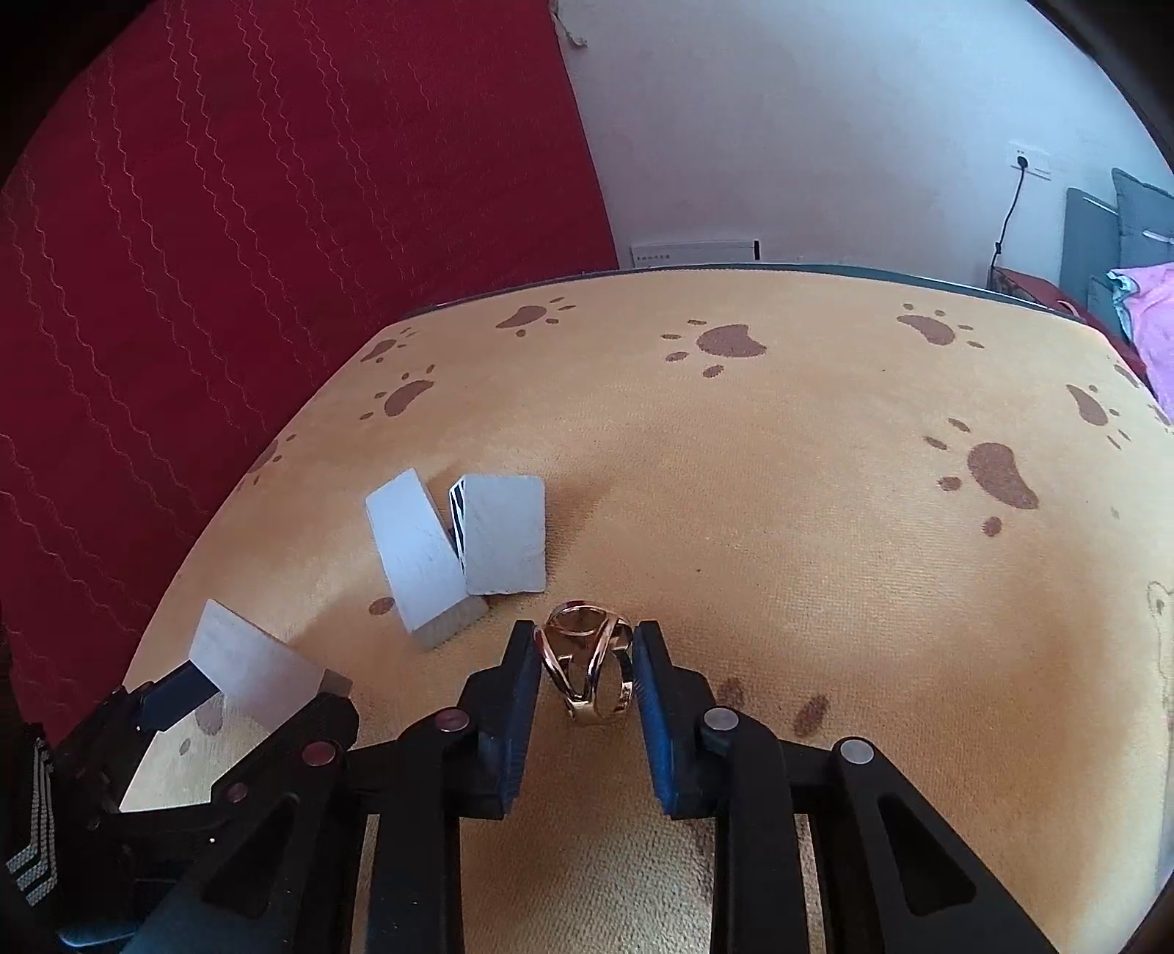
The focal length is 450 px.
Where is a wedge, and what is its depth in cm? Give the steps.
Location: (503, 533)
Opposite edges: (496, 475), (499, 594)
Apparent span = sqrt((499 - 496)**2 + (594 - 475)**2) = 119 px
Actual span ~ 4.1 cm
Distance = focal length * actual span / apparent span = 450 * 4.1 / 119 = 15.5 cm
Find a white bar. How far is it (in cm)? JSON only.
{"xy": [419, 558], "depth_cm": 16.6}
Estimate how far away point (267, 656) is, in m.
0.115
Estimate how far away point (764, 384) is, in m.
0.208
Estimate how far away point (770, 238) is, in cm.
109.3
